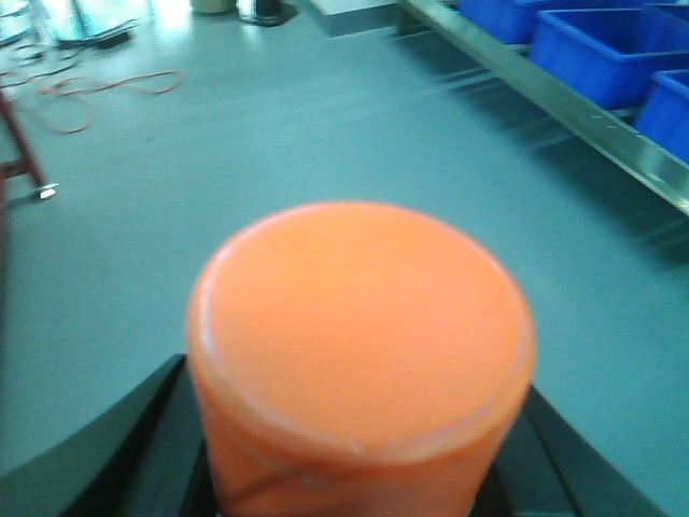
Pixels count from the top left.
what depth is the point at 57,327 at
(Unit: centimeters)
119.1 centimeters

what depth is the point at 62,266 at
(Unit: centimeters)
129.0 centimeters

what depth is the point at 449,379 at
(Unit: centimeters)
7.1 centimeters

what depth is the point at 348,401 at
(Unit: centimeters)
6.8 centimeters

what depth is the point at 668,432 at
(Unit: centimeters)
124.1 centimeters

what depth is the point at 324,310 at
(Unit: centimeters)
7.8 centimeters

